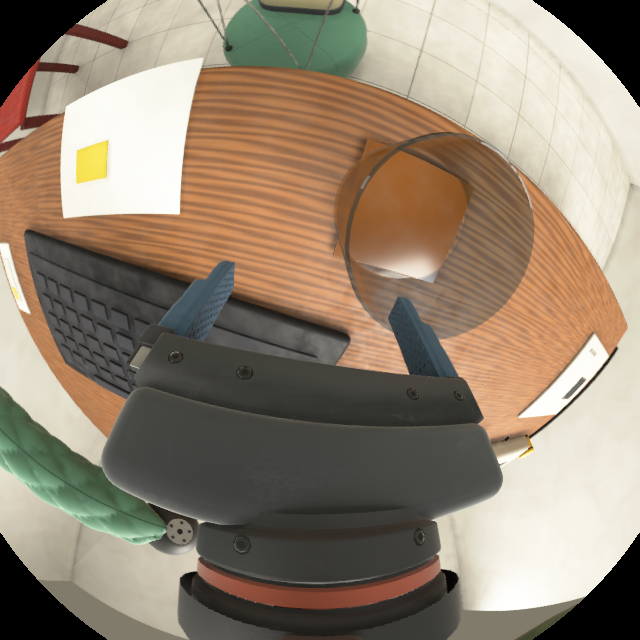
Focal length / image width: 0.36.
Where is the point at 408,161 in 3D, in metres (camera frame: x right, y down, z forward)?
(0.100, -0.179, 0.205)

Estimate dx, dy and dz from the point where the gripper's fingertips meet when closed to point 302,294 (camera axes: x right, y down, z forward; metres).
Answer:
(-0.022, -0.017, 0.172)

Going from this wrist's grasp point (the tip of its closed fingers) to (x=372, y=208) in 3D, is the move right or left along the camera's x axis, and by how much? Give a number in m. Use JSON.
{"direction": "right", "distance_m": 0.063}

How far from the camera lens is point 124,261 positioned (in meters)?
0.272

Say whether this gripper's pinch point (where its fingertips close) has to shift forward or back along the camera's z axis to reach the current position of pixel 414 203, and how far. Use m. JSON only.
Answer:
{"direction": "forward", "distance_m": 0.084}

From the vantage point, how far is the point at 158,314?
1.009 ft

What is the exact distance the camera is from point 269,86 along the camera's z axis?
0.159 m

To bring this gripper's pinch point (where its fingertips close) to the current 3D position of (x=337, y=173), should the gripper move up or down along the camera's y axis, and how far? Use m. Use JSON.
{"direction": "up", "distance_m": 0.148}

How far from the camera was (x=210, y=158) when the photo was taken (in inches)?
8.17

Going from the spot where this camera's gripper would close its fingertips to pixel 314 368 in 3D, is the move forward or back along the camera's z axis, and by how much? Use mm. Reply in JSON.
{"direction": "back", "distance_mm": 86}

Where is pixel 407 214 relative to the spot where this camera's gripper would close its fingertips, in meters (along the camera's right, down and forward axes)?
(0.107, -0.107, 0.093)

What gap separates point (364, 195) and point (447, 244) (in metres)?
0.129

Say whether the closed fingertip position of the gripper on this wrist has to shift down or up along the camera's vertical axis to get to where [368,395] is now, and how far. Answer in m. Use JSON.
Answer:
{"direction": "down", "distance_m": 0.041}

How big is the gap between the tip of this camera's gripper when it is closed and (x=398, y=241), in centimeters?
17.0

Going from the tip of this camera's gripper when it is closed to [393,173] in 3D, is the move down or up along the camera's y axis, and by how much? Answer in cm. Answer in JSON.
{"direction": "up", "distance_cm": 14.6}

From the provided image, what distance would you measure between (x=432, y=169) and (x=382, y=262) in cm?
13.7

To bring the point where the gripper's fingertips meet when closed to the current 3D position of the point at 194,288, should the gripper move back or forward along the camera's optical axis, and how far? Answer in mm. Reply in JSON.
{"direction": "back", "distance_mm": 48}

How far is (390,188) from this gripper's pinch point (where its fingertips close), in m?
0.172

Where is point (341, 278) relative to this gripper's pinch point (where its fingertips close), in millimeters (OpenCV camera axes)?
(31, -37, 158)

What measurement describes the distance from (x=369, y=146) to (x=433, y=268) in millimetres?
178
